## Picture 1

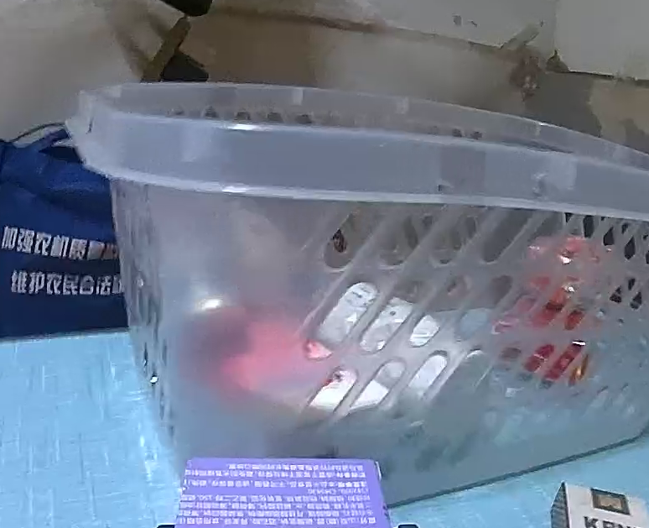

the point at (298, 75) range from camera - 1.10 meters.
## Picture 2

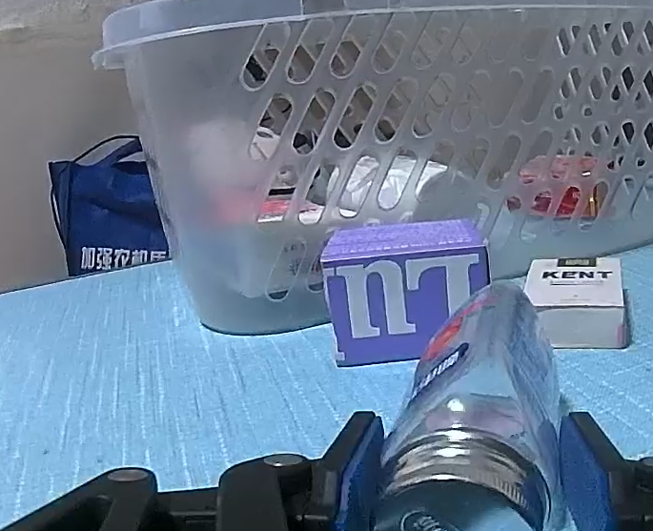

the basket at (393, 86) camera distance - 0.26 meters.
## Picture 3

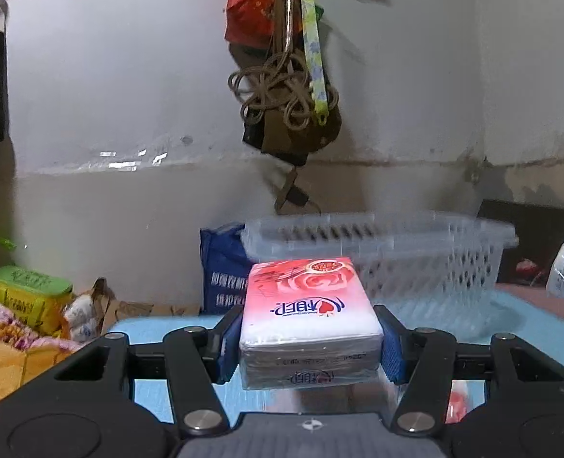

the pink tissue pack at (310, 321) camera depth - 0.13 meters.
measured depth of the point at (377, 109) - 1.25 meters.
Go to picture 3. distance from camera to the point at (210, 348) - 0.10 meters.
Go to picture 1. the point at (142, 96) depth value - 0.28 meters.
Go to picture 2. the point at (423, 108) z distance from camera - 0.27 meters.
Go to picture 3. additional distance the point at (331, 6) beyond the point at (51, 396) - 1.10 meters.
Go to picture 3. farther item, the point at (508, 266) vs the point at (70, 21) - The point at (508, 266).
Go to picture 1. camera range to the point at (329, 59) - 1.12 meters.
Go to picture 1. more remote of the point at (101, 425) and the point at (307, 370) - The point at (101, 425).
